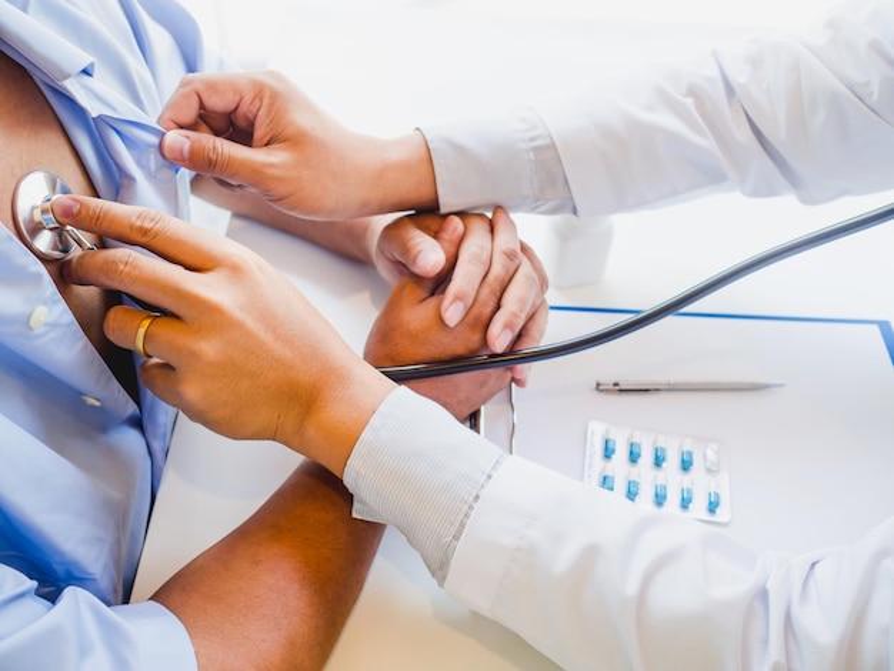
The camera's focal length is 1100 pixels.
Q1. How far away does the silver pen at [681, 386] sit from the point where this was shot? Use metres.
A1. 0.737 m

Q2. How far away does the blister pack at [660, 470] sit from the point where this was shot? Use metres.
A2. 0.688 m

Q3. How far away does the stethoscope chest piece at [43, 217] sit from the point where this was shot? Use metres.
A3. 0.608 m

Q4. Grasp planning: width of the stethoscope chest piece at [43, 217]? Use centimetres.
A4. 5.0 cm

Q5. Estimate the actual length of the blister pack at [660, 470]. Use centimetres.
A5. 9.3 cm

